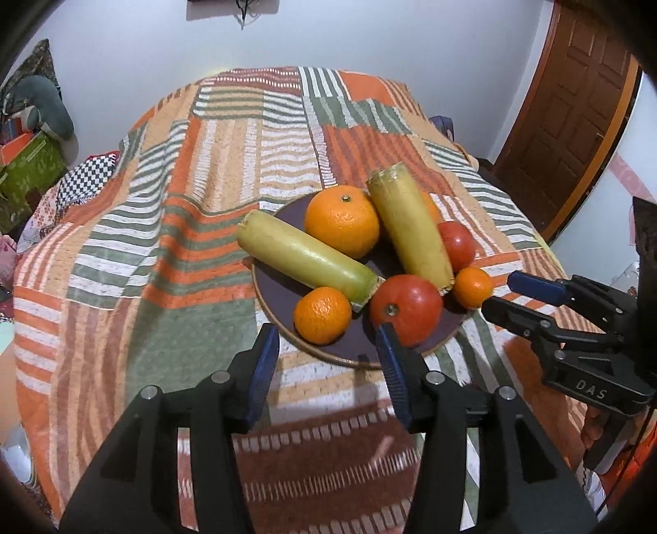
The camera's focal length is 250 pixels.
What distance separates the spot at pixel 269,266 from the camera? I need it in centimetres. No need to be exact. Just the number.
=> 20
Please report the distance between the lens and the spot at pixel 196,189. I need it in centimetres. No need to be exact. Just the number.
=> 24
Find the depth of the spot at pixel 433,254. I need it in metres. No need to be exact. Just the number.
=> 0.18
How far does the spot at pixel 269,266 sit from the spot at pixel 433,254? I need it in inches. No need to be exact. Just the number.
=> 5
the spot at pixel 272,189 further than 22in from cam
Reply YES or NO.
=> NO.
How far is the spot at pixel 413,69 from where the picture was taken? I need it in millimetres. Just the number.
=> 1072
